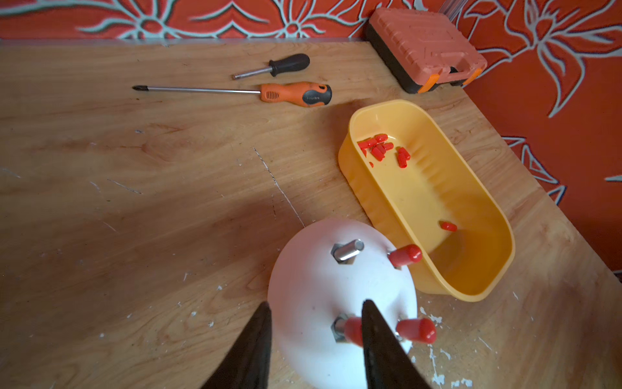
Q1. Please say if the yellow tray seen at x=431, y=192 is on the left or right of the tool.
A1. Right.

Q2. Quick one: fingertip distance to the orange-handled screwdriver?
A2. Around 0.290 metres.

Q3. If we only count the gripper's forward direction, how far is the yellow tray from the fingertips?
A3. Around 0.252 metres.

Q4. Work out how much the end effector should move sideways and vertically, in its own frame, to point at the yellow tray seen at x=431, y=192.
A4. Right 0.189 metres, down 0.078 metres.

